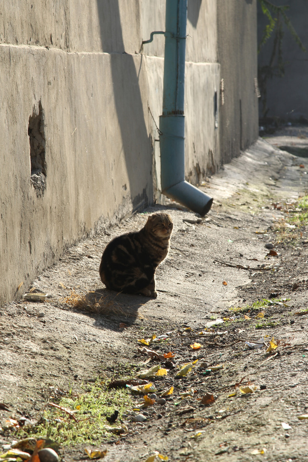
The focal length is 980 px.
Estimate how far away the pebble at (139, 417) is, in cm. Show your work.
Opposite edges: (132, 418), (146, 417)
Actual size ~ 8.6 cm
Size in pixels = sqrt((146 - 132)**2 + (418 - 417)**2) = 14 px
Distance = focal length * actual size / size in pixels = 980 * 8.6 / 14 = 602.0 cm
